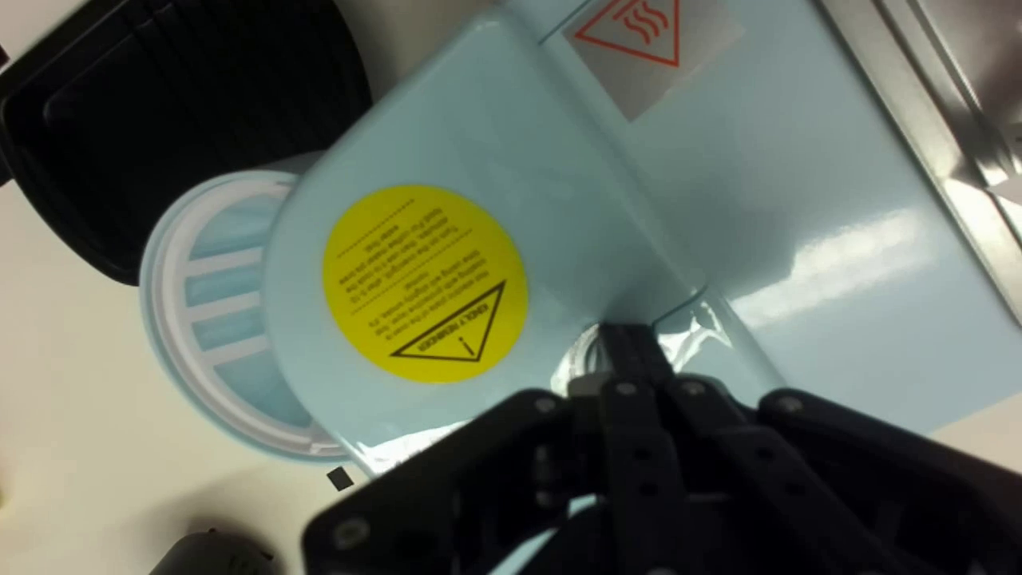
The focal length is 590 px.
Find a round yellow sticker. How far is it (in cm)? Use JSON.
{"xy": [428, 283], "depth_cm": 17.7}
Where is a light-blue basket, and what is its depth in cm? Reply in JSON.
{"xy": [232, 307], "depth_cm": 23.5}
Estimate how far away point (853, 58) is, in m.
0.144
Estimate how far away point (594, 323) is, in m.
0.174
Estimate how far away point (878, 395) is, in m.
0.174
